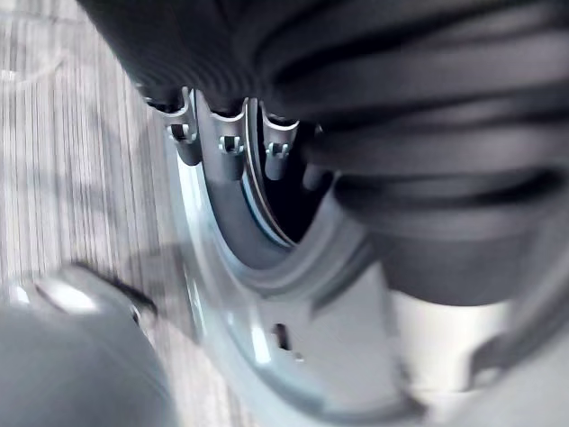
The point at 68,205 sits 0.512 meters from the camera.
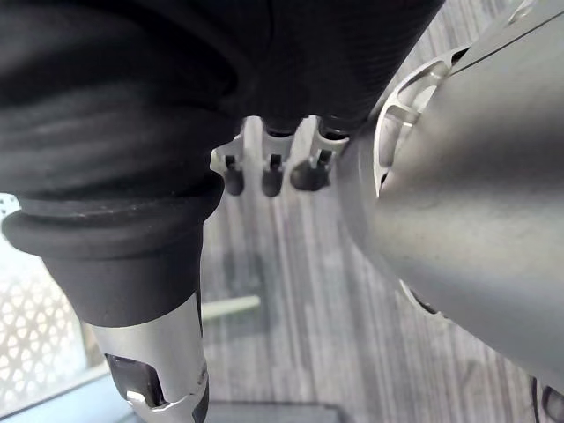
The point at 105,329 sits 0.064 meters from the camera.
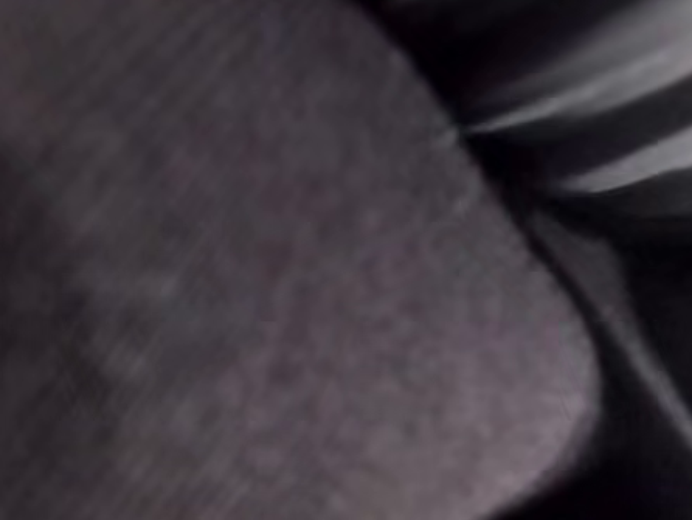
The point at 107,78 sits 0.050 meters from the camera.
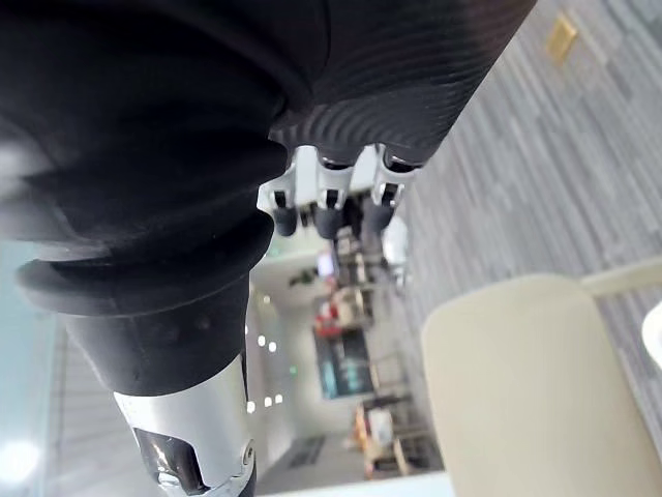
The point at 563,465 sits 0.321 meters from the camera.
